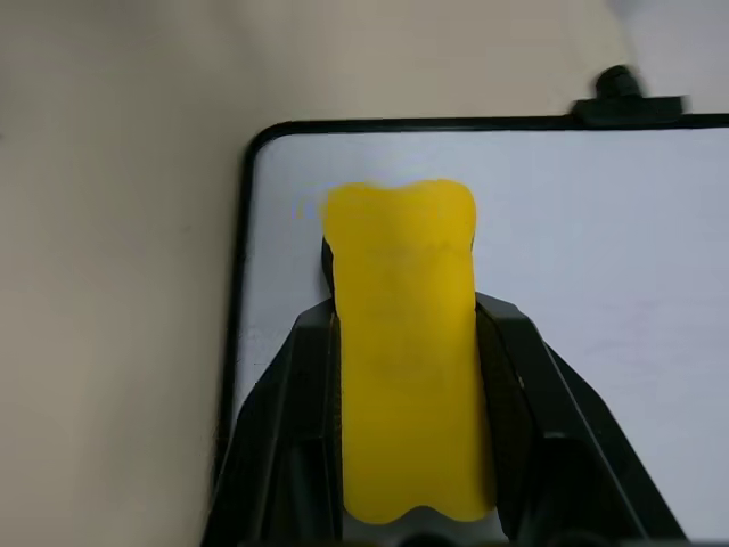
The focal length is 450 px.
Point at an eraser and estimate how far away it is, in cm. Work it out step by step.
Position in the image: (404, 343)
Edge pixels: (397, 187), (417, 506)
Apparent size = sqrt((417 - 397)^2 + (506 - 187)^2) = 320 px
Physical size: about 6.1 cm
Distance from the camera = focal length * physical size / apparent size = 450 * 6.1 / 320 = 8.6 cm
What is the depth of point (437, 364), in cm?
8.2
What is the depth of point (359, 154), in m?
0.12
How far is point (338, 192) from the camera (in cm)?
9.7
